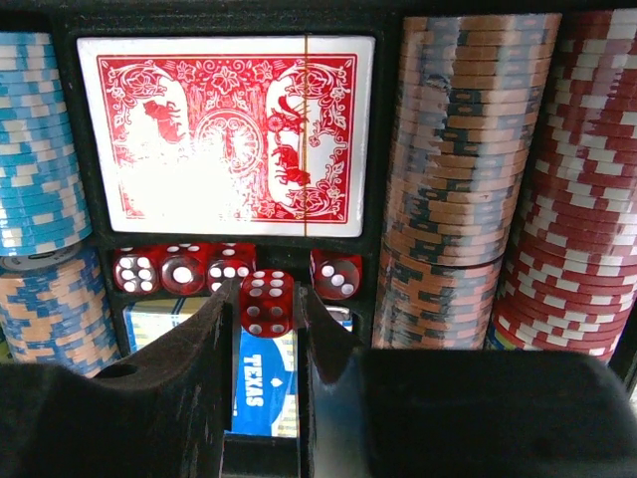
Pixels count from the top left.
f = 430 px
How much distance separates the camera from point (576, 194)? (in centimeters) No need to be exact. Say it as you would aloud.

thirteen centimetres

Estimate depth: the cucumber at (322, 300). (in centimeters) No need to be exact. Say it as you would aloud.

cucumber not found

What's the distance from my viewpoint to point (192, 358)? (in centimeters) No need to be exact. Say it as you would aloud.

eight centimetres

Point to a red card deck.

(225, 134)

